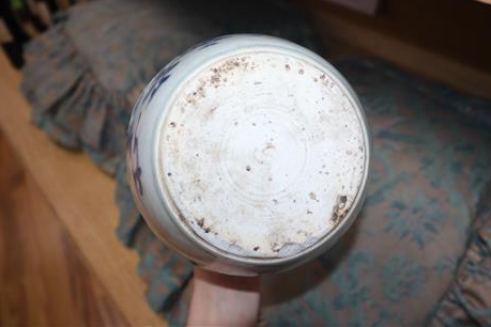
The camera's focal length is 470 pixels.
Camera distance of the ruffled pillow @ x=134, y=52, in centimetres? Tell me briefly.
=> 66.8 cm or so.
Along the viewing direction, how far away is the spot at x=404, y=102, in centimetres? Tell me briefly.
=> Estimated at 56.4 cm.
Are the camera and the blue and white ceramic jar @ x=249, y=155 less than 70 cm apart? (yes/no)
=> Yes.
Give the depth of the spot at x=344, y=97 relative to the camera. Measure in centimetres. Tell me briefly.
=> Around 35.8 cm.
